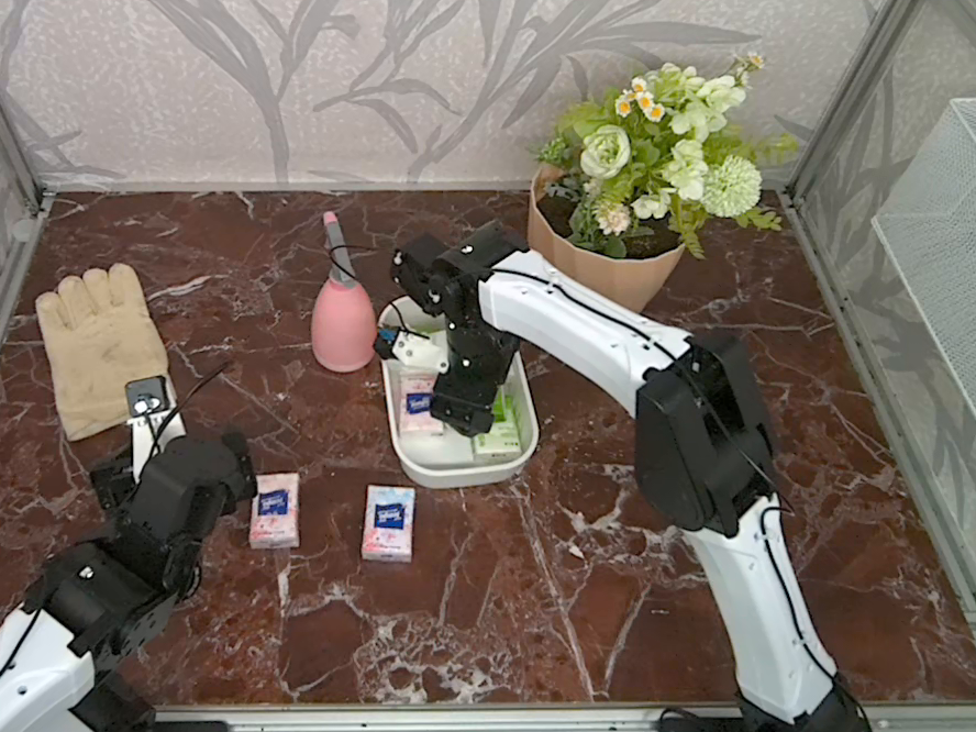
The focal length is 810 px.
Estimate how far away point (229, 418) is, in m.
0.987
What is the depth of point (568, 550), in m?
0.886
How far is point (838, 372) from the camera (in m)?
1.033
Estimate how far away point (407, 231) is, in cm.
119.4
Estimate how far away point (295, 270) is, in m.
1.134
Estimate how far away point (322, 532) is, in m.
0.896
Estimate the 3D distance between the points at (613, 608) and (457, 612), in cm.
16.3
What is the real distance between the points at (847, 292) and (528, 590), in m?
0.671
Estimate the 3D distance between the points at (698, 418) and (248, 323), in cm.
65.2
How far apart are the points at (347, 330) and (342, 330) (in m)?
0.009
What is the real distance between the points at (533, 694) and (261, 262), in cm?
63.6
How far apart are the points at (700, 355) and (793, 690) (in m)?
0.283
